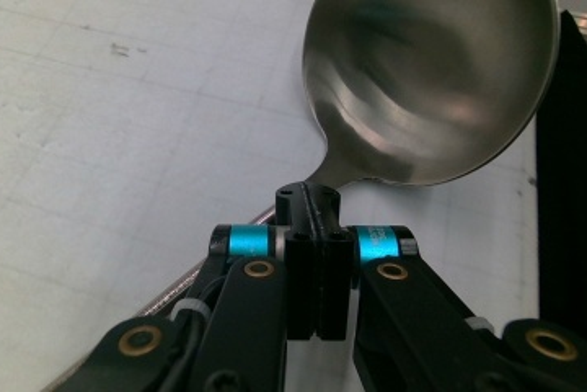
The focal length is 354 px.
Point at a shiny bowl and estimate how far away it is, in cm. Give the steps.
Location: (432, 84)
Edge pixels: (307, 95), (542, 95)
Apparent span = 542 − 307 = 235 px
Real span ≈ 6.2 cm
Distance = focal length × real span / apparent span = 354 × 6.2 / 235 = 9.3 cm
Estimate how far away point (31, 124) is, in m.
0.128
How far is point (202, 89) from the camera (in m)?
0.134
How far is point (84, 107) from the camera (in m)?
0.131
